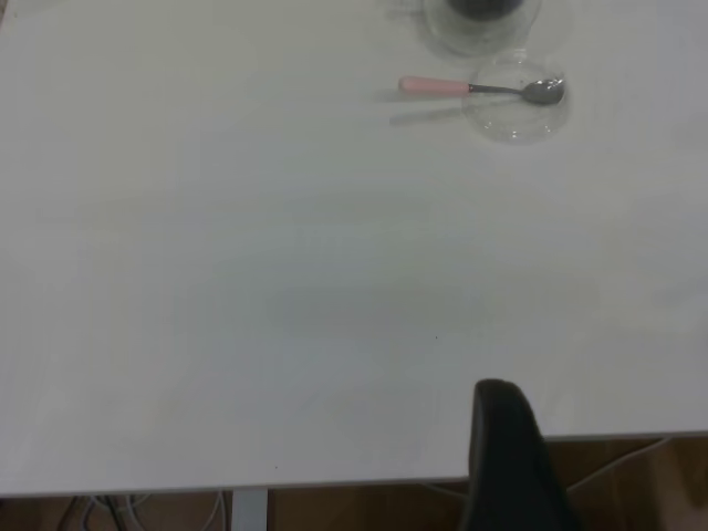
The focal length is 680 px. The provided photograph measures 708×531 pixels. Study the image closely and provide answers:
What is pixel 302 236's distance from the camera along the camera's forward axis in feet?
1.712

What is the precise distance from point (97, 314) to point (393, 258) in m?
0.221

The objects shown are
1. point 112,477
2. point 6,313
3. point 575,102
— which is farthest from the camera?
point 575,102

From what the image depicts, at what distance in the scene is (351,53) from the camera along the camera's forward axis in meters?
0.597

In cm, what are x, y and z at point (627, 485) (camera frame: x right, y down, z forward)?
(44.1, 35.2, 113.4)

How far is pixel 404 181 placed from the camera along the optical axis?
21.28 inches

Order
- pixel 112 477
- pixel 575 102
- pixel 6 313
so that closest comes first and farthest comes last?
pixel 112 477
pixel 6 313
pixel 575 102

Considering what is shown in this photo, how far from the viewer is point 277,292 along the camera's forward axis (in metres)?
0.502

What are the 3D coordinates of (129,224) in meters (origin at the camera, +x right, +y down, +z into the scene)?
(-0.180, -0.038, 0.529)

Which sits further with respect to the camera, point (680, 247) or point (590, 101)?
point (590, 101)

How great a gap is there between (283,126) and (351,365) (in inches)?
8.49

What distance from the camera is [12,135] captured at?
56.6 centimetres

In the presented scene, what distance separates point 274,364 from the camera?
478 mm

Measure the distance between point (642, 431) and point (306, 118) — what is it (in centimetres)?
35.0

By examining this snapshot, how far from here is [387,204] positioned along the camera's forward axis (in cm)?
53.3

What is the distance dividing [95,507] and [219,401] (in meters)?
0.836

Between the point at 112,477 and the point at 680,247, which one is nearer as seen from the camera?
the point at 112,477

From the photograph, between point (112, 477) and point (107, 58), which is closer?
point (112, 477)

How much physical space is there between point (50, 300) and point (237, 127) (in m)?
0.199

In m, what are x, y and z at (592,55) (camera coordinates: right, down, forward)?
(0.199, -0.188, 0.588)

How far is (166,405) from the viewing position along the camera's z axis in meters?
0.468

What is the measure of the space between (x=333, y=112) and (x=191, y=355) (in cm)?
23.5

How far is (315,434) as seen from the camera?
0.457 meters
